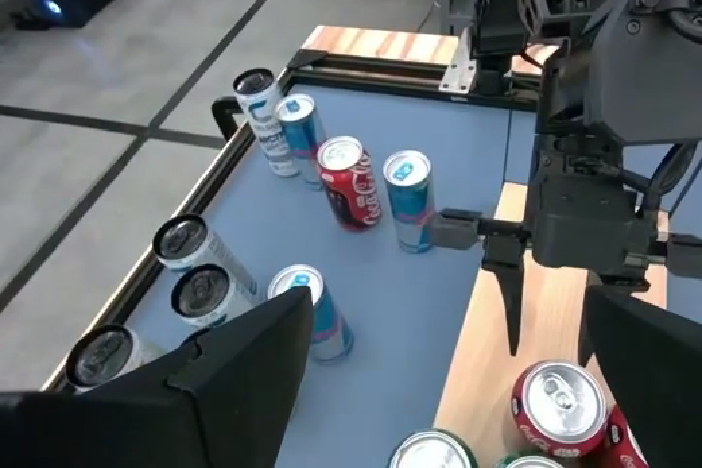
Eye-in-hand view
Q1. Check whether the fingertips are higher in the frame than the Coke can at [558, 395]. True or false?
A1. True.

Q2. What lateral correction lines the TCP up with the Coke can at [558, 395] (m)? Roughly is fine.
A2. Right by 0.09 m.

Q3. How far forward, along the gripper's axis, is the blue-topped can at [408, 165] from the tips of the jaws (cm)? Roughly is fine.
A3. 38 cm.

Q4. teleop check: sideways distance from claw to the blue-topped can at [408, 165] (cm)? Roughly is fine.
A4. Left by 1 cm.

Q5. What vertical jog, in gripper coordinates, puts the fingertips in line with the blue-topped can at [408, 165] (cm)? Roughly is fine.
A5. Down by 5 cm.

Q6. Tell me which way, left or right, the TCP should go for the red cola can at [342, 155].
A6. Left.

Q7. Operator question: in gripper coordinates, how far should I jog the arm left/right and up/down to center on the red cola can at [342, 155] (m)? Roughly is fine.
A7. Left by 0.09 m; down by 0.04 m.

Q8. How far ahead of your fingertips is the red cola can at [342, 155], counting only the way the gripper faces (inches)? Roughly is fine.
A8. 17 in.

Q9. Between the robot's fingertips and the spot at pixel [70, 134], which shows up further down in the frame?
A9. The robot's fingertips.

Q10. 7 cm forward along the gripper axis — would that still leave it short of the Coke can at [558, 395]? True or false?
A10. True.

